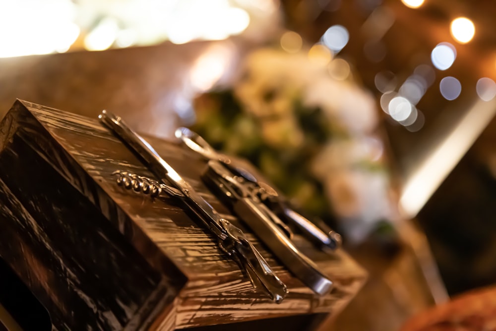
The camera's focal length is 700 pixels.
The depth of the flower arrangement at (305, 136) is 31.4 inches.
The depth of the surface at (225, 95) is 31.8 inches.
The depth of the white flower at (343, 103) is 31.7 inches.
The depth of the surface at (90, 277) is 18.0 inches.
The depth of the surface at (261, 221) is 20.9 inches.
